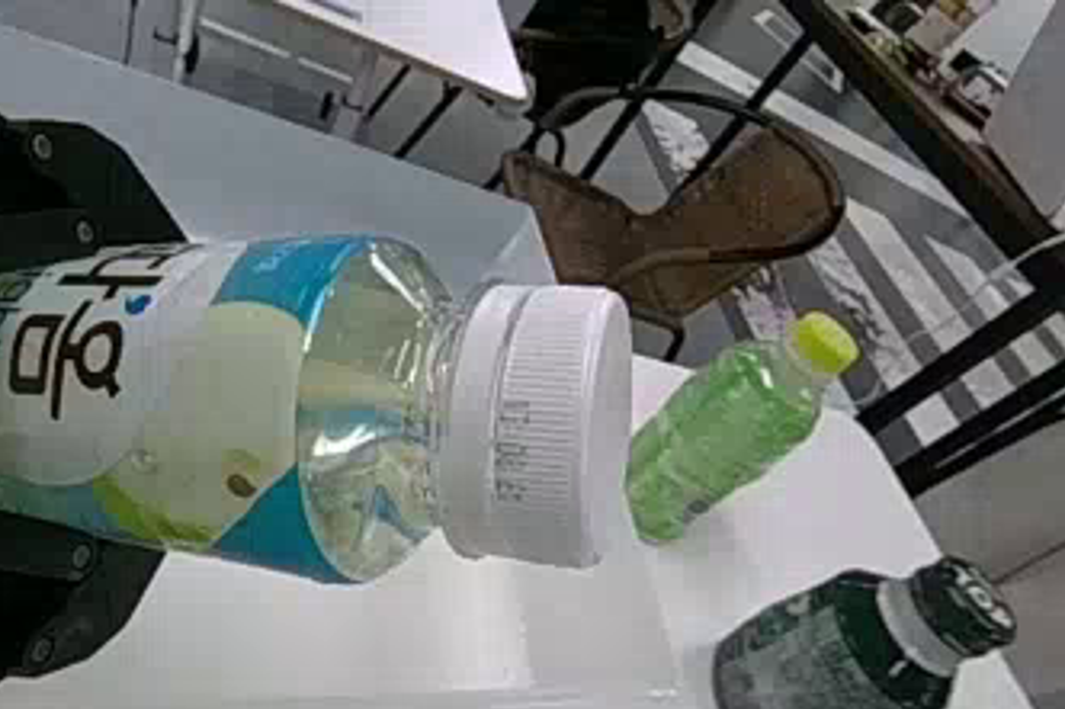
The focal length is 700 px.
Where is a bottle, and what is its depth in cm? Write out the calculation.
Pixel: (739, 415)
Opposite edges: (698, 372), (769, 467)
Apparent size = √((769 - 698)² + (467 - 372)²) = 119 px
Physical size ≈ 5.8 cm
Distance = focal length × physical size / apparent size = 700 × 5.8 / 119 = 34.1 cm
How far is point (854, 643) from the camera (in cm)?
28.9
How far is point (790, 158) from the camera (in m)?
1.41
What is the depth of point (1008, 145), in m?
1.04
